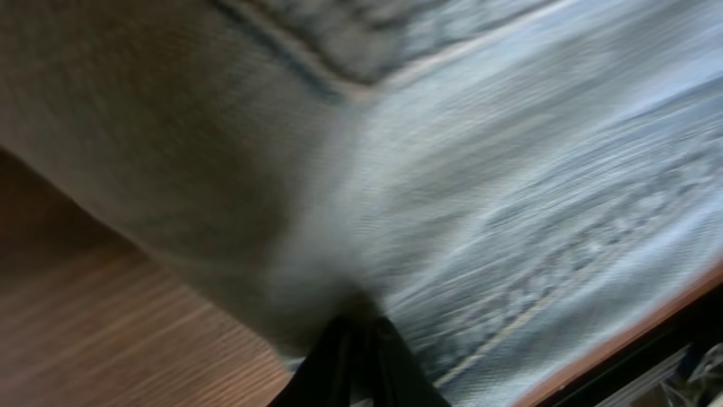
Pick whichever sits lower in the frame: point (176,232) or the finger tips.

The finger tips are lower in the frame.

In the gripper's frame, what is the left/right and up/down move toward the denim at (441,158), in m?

Shift 0.021 meters right and 0.041 meters up.

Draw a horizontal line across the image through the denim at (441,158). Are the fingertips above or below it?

The fingertips appear below the denim at (441,158) in the image.

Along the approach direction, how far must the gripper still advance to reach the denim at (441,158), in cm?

Around 2.0 centimeters to go.

